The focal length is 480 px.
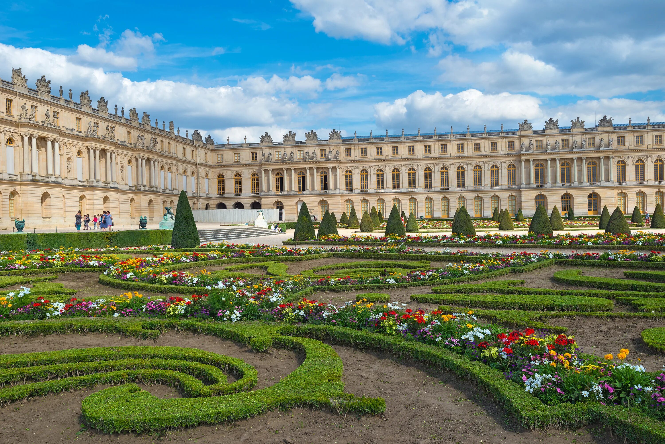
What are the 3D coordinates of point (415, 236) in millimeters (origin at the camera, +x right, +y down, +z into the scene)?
(4040, 710, 23531)

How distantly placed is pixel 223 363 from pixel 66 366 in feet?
5.83

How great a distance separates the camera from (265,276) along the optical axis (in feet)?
40.9

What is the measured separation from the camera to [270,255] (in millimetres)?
16453

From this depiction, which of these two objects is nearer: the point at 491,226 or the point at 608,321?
the point at 608,321

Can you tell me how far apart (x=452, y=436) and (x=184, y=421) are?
2.36 meters

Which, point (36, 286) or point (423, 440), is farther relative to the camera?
point (36, 286)

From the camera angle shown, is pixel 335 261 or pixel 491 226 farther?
pixel 491 226

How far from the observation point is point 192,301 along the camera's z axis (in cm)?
816

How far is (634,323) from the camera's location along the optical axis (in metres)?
7.36

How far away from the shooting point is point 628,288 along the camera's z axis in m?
9.53

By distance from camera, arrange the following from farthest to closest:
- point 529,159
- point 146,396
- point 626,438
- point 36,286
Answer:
point 529,159, point 36,286, point 146,396, point 626,438

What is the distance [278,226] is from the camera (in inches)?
1524

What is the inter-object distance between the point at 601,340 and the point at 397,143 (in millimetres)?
55213

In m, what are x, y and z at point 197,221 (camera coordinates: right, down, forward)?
(-13.89, -0.01, 49.62)

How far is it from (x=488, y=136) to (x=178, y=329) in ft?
183

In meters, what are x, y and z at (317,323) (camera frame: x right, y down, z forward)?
(-0.23, 1.51, 7.21)

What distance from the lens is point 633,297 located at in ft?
28.5

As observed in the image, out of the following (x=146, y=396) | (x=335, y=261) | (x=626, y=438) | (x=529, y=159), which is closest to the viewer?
(x=626, y=438)

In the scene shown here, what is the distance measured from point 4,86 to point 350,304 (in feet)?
126

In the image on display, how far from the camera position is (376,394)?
5047 millimetres

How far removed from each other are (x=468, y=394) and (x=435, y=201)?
184ft

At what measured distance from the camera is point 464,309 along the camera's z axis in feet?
26.1
